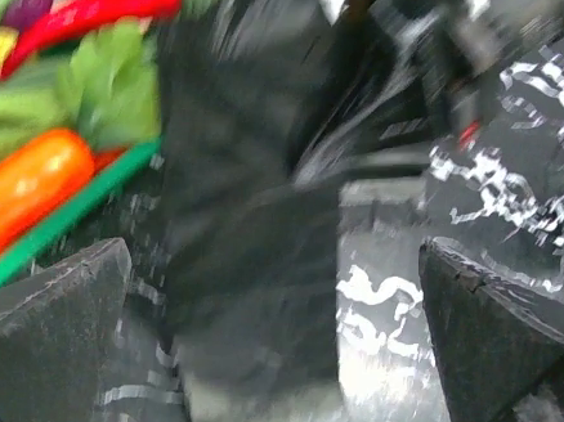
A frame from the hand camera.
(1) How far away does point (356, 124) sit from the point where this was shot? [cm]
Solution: It's 22.8 cm away.
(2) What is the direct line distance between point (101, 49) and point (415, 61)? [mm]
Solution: Roughly 246 mm.
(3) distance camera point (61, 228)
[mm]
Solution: Somewhere near 326 mm.
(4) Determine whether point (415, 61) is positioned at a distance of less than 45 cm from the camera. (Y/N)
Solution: Y
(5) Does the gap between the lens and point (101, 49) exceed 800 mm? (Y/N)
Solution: N
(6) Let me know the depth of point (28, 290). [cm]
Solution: Close to 9.1 cm.
